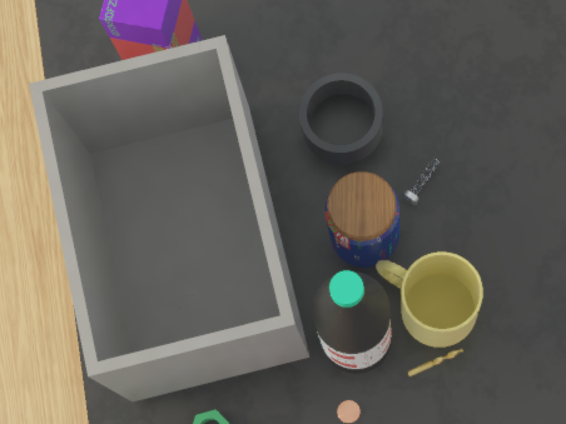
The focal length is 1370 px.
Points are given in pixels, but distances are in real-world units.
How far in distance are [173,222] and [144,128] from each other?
11.0cm

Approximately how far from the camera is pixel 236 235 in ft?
5.053

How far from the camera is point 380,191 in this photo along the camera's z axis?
1.401 m

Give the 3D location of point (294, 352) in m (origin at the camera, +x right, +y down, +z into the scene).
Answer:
(0.013, 0.148, 1.445)

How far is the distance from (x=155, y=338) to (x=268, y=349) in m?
0.180

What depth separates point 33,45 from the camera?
2570 mm

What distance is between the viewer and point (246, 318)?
4.974 ft

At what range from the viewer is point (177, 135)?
1575mm

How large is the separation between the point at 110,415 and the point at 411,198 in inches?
16.02

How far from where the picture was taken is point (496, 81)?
156.2 centimetres

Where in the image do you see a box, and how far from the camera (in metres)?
(147, 11), 1.400 metres

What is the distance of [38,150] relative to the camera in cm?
251.9

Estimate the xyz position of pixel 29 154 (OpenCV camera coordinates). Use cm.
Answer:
(-46.1, -10.5, 251.8)

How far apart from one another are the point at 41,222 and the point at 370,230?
47.68 inches

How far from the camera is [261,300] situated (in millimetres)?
1520

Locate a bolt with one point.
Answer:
(420, 183)

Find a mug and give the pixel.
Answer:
[437, 297]
